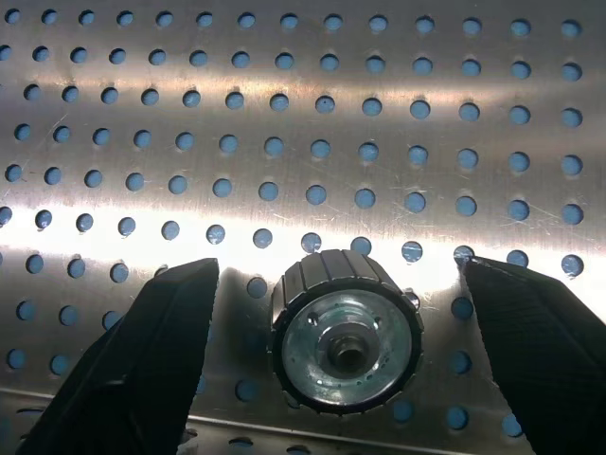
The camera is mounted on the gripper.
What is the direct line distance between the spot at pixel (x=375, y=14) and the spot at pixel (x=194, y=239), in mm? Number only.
103
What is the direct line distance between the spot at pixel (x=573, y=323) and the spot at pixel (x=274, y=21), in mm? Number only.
132
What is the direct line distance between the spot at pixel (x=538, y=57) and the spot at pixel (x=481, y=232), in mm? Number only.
66
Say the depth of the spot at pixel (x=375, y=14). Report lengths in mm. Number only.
135
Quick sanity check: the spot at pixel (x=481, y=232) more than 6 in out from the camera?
no
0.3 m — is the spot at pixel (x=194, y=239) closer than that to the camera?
yes
